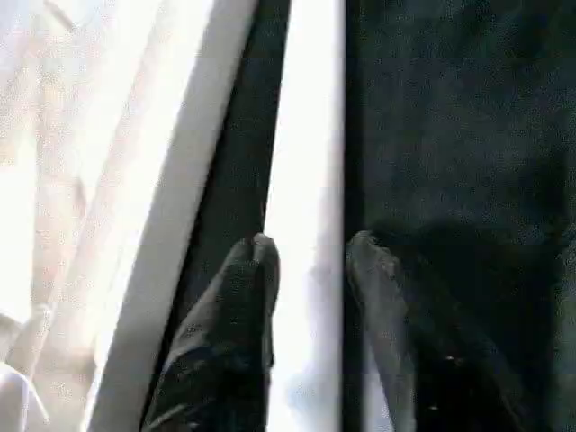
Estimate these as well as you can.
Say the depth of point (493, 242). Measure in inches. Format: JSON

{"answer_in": 4.6}

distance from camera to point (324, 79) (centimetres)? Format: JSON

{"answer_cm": 16.6}

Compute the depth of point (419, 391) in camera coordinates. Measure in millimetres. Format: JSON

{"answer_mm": 68}

